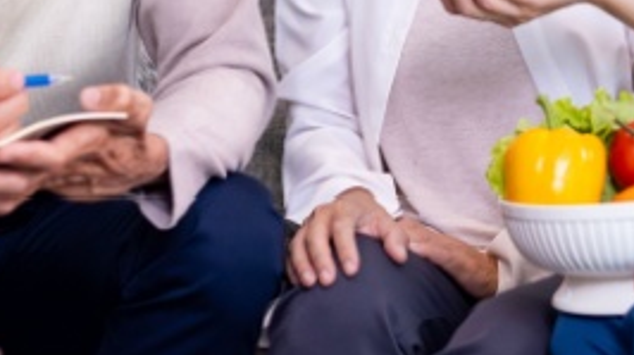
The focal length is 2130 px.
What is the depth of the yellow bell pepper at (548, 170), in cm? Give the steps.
Opposite edges: (503, 166), (607, 166)
Real size ≈ 9.8 cm
Size in pixels = 607 - 503 = 104 px
Depth = focal length × real size / size in pixels = 2130 × 9.8 / 104 = 200.7 cm
